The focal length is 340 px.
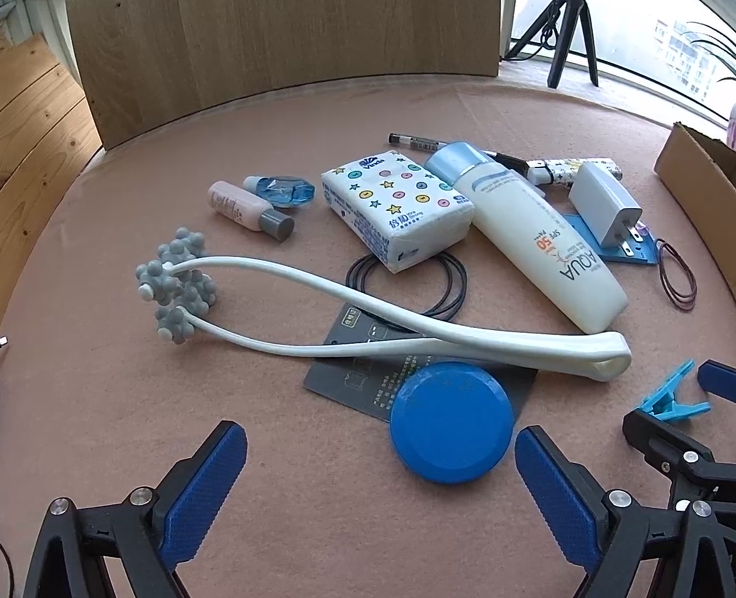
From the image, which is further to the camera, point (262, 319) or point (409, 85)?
point (409, 85)

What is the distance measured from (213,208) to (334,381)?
0.494ft

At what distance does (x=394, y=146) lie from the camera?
9.62 inches

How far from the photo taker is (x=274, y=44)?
0.990 feet

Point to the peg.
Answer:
(670,397)

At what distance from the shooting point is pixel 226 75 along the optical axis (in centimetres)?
32.0

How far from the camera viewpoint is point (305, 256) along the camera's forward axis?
0.616 feet

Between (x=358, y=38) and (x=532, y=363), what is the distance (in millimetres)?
387

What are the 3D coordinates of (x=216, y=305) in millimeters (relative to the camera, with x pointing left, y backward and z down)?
(84, -175, 2)

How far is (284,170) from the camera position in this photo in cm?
23.7

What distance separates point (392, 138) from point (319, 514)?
0.249 meters

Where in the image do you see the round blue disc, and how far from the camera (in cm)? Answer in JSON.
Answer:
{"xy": [451, 422], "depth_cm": 11.9}

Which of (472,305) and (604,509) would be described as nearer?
(604,509)

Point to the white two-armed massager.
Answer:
[380,326]

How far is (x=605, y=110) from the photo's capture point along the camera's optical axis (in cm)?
30.3

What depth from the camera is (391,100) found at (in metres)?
0.294

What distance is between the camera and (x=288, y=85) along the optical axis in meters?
0.344

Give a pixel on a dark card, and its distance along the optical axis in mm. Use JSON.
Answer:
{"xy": [358, 375], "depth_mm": 147}

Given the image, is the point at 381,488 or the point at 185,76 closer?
the point at 381,488

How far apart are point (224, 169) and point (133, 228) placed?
90mm

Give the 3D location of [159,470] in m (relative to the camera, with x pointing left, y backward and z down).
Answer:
(0.103, -0.126, 0.080)
